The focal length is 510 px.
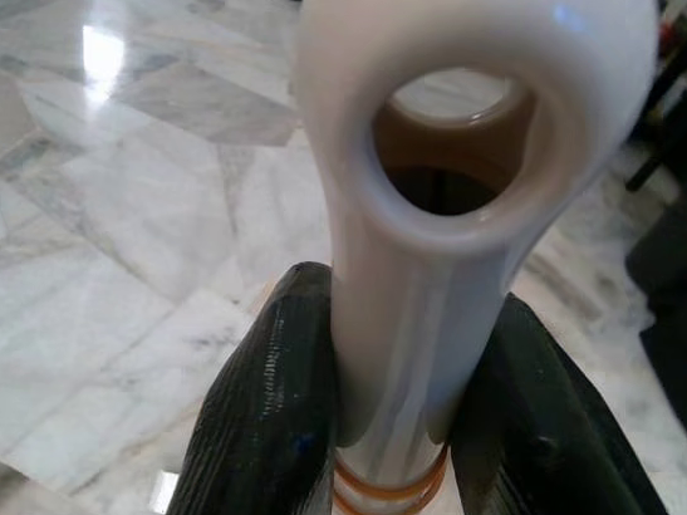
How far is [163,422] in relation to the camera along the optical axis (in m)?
0.770

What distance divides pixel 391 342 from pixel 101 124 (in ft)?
4.094

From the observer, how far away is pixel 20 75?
3.826 feet

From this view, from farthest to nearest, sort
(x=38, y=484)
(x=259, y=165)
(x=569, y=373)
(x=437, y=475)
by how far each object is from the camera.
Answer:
(x=259, y=165)
(x=38, y=484)
(x=437, y=475)
(x=569, y=373)

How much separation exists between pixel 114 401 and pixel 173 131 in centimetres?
67.3

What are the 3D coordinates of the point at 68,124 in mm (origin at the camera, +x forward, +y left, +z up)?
(1108, 596, 287)

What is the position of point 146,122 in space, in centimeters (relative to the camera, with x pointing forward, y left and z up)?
(119.2, 45.9, 31.5)

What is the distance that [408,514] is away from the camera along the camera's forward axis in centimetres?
9.5

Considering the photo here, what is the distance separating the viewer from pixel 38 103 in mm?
1121

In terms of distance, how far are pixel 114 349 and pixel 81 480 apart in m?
0.200

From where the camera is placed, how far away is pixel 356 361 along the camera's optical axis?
0.220 feet

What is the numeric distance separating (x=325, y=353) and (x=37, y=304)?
2.980ft

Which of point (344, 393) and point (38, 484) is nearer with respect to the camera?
point (344, 393)

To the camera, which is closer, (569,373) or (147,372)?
(569,373)

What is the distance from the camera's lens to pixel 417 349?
6.2cm

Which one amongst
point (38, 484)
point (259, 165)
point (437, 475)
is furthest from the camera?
point (259, 165)

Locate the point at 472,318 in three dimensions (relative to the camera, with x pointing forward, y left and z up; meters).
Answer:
(0.061, -0.015, -0.007)

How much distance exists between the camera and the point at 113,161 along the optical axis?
3.528 ft

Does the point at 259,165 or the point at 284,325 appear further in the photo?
the point at 259,165

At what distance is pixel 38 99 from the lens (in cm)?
113.0

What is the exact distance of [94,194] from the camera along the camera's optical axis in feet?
3.292

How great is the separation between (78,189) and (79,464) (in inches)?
21.01

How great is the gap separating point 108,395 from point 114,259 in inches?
10.20
